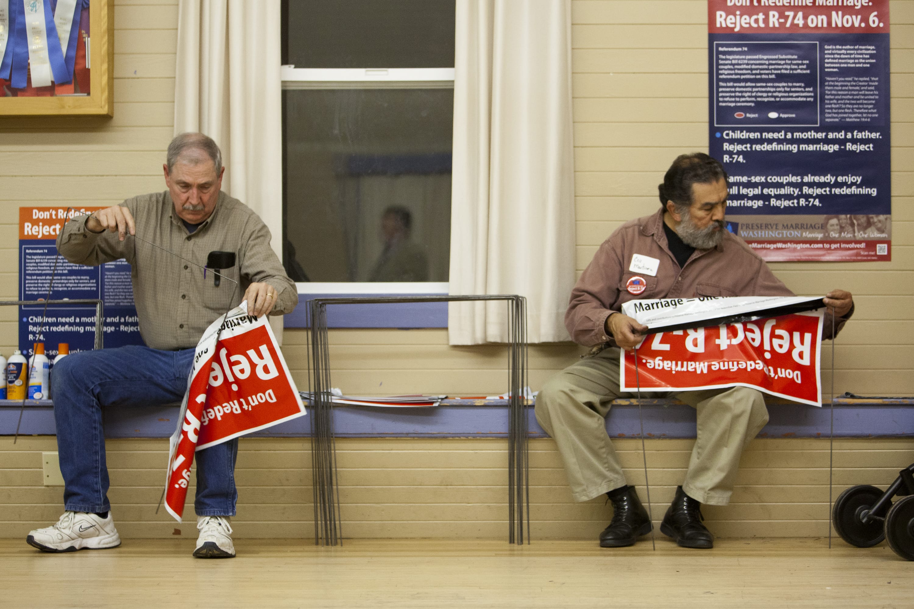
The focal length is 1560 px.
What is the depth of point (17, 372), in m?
5.605
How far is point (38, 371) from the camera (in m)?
5.609
